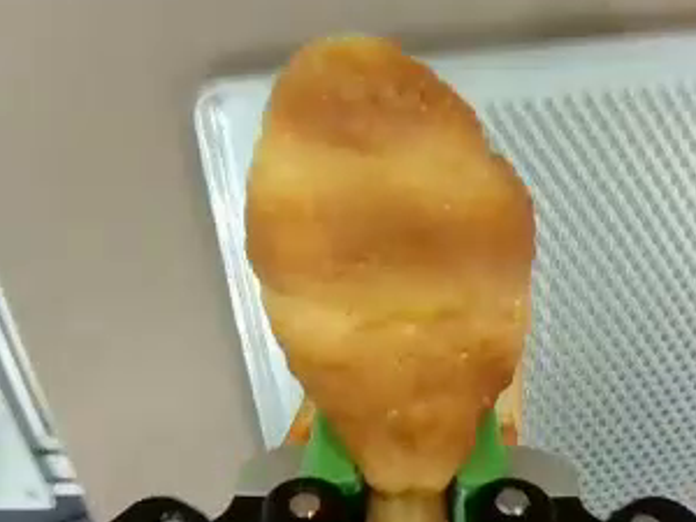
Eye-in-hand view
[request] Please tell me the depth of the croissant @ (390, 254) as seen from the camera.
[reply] About 110 mm.
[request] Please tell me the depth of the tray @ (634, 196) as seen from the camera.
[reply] About 344 mm.
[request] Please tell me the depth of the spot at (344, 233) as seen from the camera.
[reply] About 110 mm.
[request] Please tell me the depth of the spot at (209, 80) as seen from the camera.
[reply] About 321 mm.
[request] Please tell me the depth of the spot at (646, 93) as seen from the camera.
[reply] About 321 mm.
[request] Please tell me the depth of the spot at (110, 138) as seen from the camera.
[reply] About 333 mm.
